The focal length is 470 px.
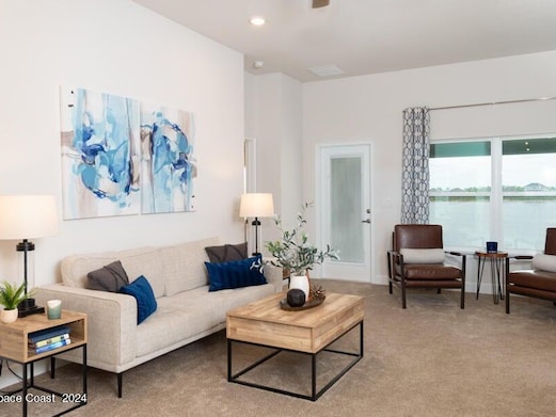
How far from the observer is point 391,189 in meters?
6.59

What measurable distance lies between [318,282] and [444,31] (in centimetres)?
370

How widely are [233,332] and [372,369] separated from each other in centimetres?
108

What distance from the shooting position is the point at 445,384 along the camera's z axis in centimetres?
318

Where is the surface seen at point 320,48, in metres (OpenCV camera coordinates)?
(0.49, -1.85, 5.46)

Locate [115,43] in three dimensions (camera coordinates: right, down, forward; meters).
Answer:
(-1.37, -1.40, 4.06)

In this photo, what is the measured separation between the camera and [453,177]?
6.24m

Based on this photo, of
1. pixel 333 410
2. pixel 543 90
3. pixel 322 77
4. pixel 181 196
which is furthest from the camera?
pixel 322 77

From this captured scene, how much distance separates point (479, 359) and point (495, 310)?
67.1 inches

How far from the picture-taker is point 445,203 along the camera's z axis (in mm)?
6307

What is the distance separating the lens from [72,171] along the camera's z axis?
3.66 m

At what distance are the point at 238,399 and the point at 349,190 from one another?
4.42 metres

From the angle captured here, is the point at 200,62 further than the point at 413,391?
Yes

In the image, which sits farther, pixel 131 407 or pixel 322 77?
pixel 322 77

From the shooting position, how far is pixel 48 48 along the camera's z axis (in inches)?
139

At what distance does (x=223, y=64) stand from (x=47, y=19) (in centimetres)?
215

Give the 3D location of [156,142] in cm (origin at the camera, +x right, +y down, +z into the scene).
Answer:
(-113, -61, 443)

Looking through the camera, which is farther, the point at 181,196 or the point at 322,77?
the point at 322,77

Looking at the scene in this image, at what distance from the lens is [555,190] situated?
562cm

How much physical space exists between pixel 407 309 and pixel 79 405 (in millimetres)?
3492

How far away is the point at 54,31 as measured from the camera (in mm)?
3576

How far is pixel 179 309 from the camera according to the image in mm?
3603

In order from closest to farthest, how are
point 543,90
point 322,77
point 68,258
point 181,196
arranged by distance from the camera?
point 68,258 < point 181,196 < point 543,90 < point 322,77
